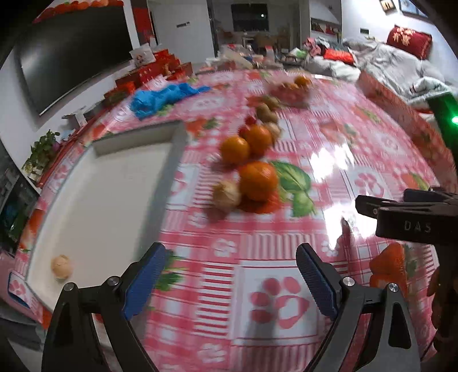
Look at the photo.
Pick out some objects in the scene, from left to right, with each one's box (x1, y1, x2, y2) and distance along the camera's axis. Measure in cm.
white rectangular tray: [26, 121, 187, 311], 18.6 cm
red box: [115, 61, 163, 89], 140.5 cm
red box: [117, 81, 136, 94], 130.1 cm
red box: [153, 49, 169, 60], 176.6 cm
red box: [166, 71, 186, 81], 193.5 cm
red box: [178, 62, 193, 77], 220.2 cm
orange fruit: [220, 136, 250, 164], 19.8 cm
red berry: [238, 125, 249, 138], 23.7 cm
orange fruit: [239, 161, 279, 201], 16.1 cm
orange fruit: [244, 125, 273, 156], 20.3 cm
red berry: [245, 115, 257, 126], 26.0 cm
pink basket: [263, 73, 313, 108], 28.8 cm
orange fruit: [294, 76, 311, 87], 30.9 cm

